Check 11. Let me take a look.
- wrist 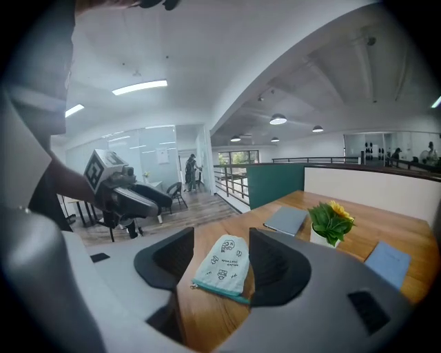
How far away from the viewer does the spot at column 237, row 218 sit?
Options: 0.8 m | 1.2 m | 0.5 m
0.5 m
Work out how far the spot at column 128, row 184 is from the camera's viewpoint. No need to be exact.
0.2 m
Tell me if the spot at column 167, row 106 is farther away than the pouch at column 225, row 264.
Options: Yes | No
Yes
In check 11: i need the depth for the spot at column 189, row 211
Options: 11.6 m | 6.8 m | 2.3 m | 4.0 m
2.3 m
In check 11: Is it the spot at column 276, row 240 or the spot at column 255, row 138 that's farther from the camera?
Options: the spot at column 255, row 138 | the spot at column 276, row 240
the spot at column 255, row 138
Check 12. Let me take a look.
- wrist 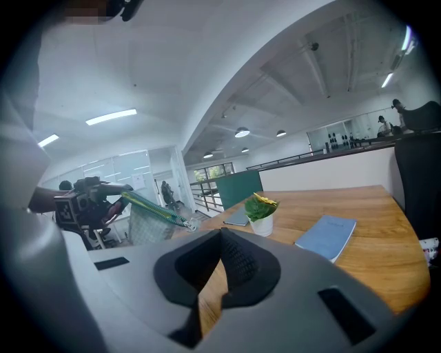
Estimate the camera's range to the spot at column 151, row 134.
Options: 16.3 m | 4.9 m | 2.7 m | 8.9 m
2.7 m
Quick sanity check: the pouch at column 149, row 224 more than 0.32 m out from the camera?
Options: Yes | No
No
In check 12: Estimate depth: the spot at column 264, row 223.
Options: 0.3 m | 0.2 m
0.3 m
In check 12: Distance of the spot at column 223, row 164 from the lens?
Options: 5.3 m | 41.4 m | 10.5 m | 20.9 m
5.3 m
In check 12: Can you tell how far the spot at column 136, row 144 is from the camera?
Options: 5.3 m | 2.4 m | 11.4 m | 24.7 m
2.4 m
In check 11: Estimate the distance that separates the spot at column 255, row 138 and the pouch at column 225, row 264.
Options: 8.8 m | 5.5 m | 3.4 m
5.5 m
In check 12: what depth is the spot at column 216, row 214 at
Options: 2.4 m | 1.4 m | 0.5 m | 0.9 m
2.4 m
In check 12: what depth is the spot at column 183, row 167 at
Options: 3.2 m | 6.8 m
3.2 m
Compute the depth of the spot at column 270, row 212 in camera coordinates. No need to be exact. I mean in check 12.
0.3 m
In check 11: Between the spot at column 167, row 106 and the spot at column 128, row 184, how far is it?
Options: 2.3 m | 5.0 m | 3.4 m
3.4 m
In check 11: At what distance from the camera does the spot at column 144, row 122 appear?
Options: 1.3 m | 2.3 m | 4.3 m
2.3 m
